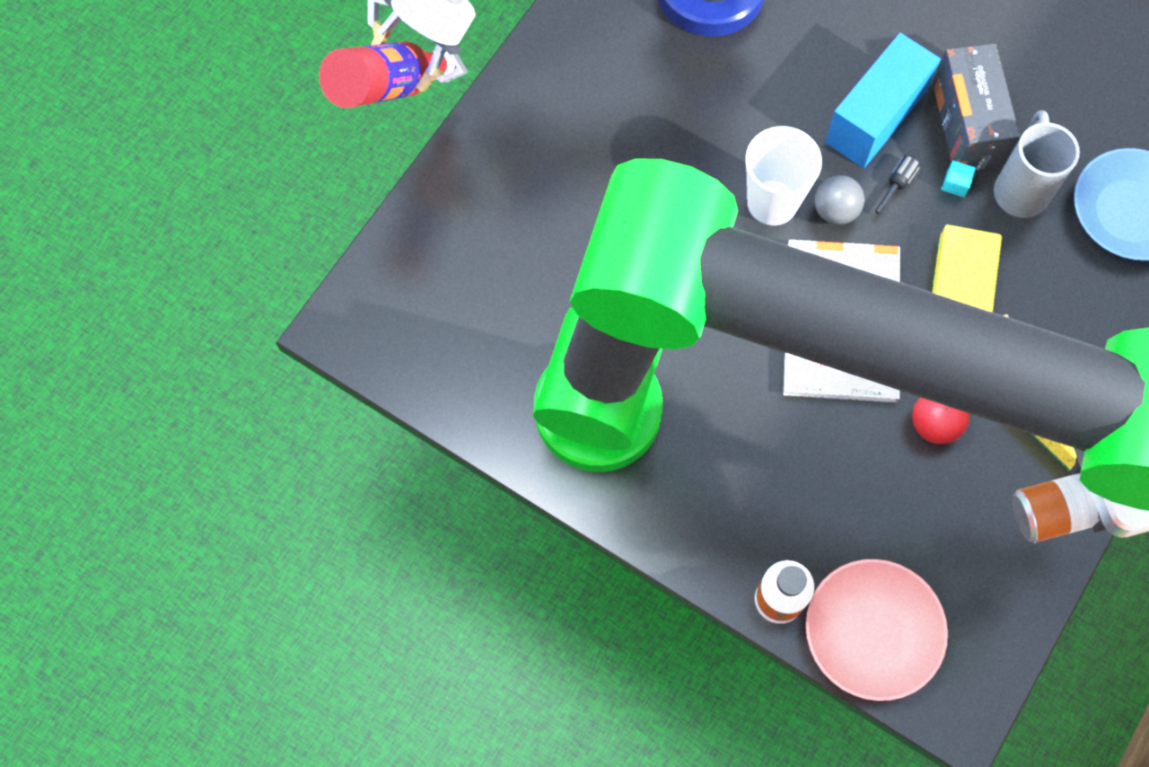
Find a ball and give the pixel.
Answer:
(839, 199)

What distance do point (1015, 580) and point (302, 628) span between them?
120.2cm

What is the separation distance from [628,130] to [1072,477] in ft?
2.189

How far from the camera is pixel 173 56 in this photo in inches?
103.37

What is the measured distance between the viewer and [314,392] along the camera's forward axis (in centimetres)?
240.7

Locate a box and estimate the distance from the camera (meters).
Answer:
(976, 107), 1.626 meters

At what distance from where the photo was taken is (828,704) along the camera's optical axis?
2.227 metres

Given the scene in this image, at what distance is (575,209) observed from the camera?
167.0 cm

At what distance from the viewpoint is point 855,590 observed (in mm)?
1511

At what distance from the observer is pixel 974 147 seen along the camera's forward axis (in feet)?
5.329

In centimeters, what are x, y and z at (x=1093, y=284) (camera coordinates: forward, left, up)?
(163.1, -60.1, 11.5)

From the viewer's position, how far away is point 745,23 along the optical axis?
173.8 cm

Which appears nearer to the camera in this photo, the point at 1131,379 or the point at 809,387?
the point at 1131,379

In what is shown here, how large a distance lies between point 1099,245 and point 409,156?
130.8 cm

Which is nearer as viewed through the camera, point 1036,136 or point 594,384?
point 594,384

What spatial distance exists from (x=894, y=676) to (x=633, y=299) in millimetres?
611

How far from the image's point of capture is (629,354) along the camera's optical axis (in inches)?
49.76

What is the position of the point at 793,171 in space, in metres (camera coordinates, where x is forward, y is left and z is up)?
(1.643, -0.255, 0.247)

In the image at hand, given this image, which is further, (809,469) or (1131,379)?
(809,469)
